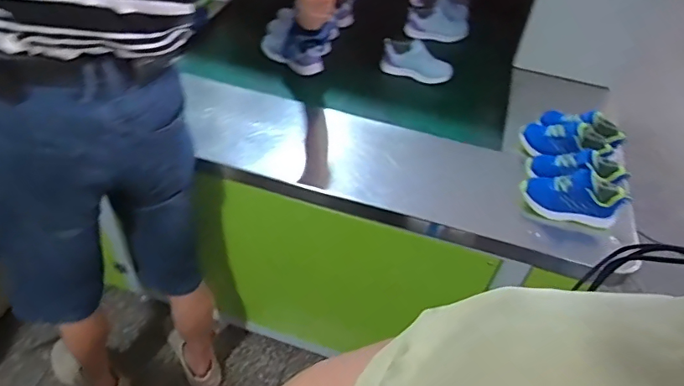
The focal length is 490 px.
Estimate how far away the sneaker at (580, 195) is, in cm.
86.3
